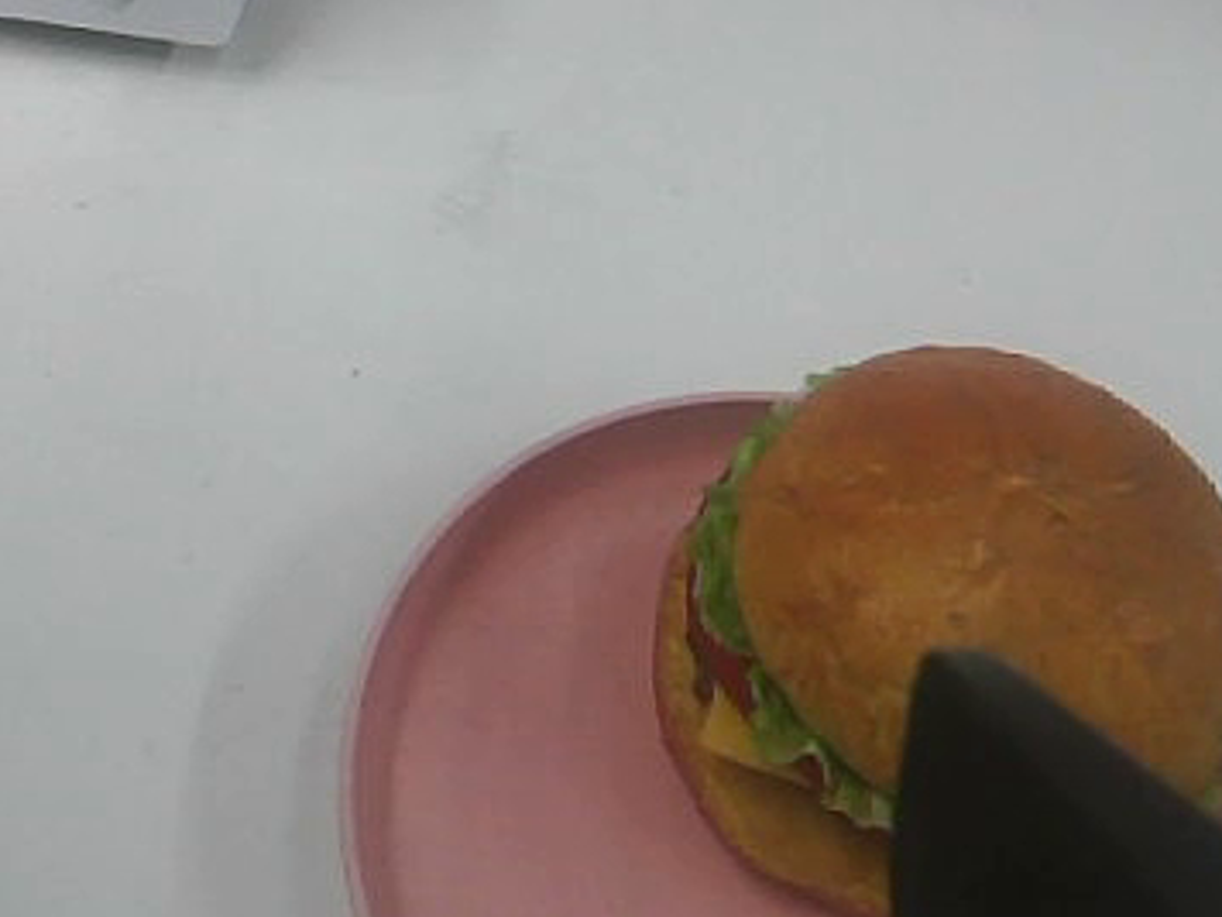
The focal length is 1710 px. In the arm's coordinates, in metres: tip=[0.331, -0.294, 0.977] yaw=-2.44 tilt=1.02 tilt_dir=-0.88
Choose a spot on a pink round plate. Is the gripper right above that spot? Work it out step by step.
Pink round plate: pixel (523, 829)
Where the gripper would land: below the image
Error right in the image ≈ 0.029 m
Error up in the image ≈ 0.087 m
Image right, in the arm's axes = (cos(yaw), sin(yaw)) = (cos(-2.44), sin(-2.44)) = (-0.764, -0.645)
Image up, in the arm's axes = (-sin(yaw), cos(yaw)) = (0.645, -0.764)
Move = error right * image right + error up * image up = 0.029 * (-0.764, -0.645) + 0.087 * (0.645, -0.764) = (0.034, -0.085) m
Target = tip + move = (0.331, -0.294) + (0.034, -0.085) = (0.365, -0.379) m
Distance to move = sqrt(0.034^2 + (-0.085)^2) = 0.092 m
Lined up (within 0.02 m)? 0.092 >= 0.02, so no
